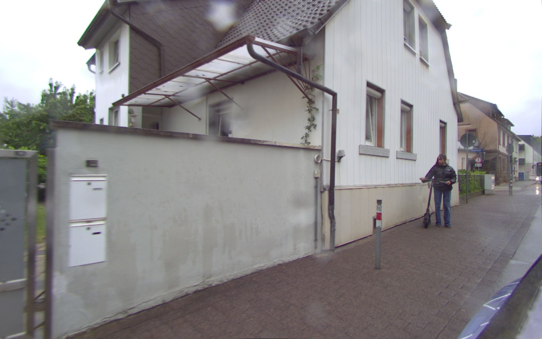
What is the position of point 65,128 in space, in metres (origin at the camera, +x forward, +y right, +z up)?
(18.92, -13.61, 2.45)

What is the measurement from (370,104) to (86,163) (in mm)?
5753

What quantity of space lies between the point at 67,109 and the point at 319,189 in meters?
22.5

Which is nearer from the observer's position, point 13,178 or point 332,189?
point 13,178

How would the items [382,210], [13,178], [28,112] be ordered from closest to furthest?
[13,178], [382,210], [28,112]

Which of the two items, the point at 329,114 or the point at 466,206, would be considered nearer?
the point at 329,114

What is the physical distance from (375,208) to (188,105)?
17.6 ft

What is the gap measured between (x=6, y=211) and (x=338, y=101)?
4.53 meters

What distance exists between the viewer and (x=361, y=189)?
5356 millimetres

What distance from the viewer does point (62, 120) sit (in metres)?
19.7

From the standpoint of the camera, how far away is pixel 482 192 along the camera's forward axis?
14.9 meters

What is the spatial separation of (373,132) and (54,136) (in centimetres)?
2069

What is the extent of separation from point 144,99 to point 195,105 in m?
1.32

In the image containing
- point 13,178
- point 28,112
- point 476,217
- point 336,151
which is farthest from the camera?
point 28,112

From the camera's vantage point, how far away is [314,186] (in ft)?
14.8

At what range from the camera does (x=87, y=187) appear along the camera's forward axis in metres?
2.59

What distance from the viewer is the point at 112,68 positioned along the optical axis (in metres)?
2.61

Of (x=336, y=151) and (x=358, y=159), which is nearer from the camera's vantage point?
(x=336, y=151)

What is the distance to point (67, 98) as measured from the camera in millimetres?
19932

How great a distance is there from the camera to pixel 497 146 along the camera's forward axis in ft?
101

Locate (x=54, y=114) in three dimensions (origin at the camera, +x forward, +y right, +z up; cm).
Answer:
(1925, -1461, 344)

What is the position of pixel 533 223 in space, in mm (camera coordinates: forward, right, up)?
(7530, 7155, -1481)

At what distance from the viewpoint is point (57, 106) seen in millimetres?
19881
